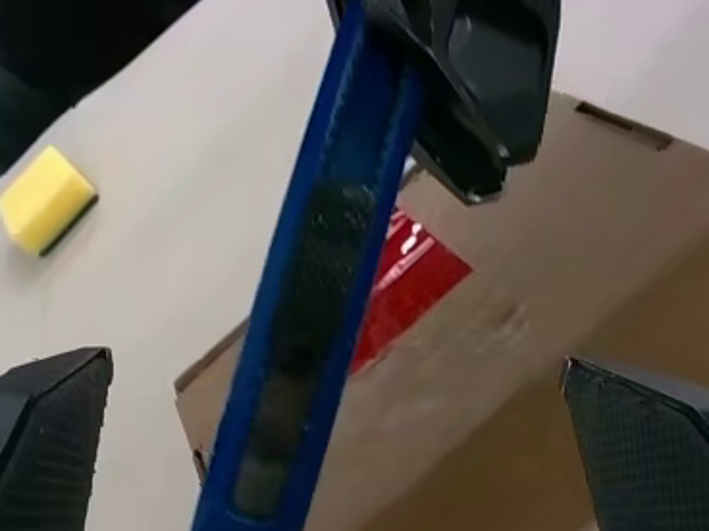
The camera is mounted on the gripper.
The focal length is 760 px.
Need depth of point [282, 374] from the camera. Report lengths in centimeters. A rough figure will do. 9cm
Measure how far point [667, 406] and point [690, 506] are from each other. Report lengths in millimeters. 10mm
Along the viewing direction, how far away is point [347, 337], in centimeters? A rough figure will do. 10cm
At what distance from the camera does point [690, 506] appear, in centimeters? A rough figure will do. 7cm
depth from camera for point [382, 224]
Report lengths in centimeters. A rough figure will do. 10cm
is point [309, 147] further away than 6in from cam no
